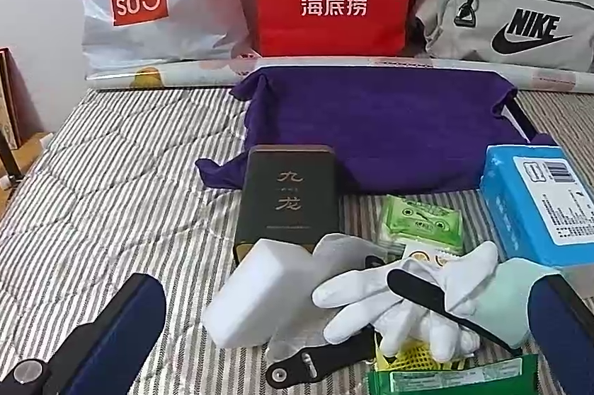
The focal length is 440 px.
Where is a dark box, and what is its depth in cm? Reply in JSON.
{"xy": [289, 201], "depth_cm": 33.7}
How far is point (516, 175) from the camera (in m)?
0.381
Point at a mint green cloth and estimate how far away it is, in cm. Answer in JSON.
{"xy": [505, 296], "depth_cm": 28.6}
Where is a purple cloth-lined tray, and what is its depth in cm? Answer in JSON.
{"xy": [384, 123], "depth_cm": 53.4}
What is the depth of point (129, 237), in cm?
37.2
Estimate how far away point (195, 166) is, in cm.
46.0
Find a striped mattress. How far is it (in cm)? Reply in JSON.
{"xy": [108, 201], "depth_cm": 40.8}
